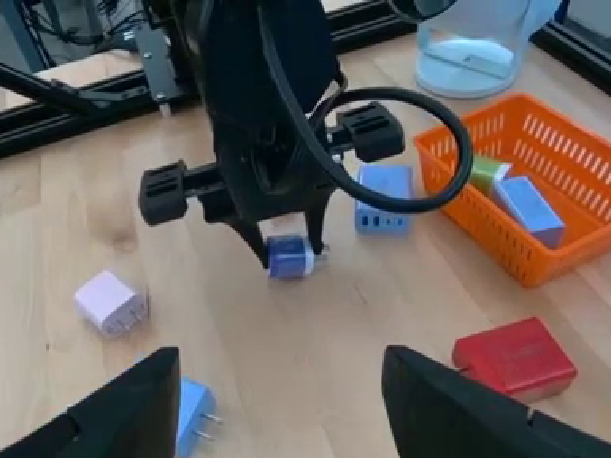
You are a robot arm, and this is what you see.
Would nudging the blue plug @ (197, 406) leftward in the camera's view give it more room from the blue block @ (518, 197)? Return JSON.
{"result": "yes"}
Would lifting the orange bin @ (602, 189) straight up in the picture leave it on the right side of the image? Return JSON.
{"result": "yes"}
From the camera's view, would pushing the blue block @ (518, 197) on its left side make it slide toward the blue plug @ (197, 406)? Return JSON.
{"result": "no"}
